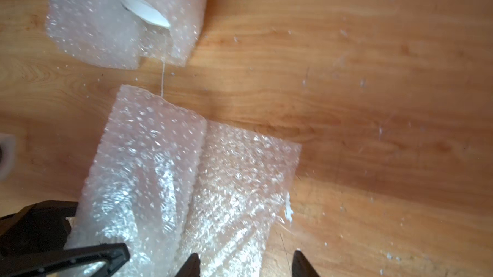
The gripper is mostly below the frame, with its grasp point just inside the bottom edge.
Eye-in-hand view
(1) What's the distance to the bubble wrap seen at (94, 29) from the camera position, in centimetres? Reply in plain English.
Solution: Approximately 19.0 centimeters.
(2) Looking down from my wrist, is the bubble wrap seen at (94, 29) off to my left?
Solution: yes
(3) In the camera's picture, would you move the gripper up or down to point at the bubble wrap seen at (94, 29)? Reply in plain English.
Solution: That's a move up.
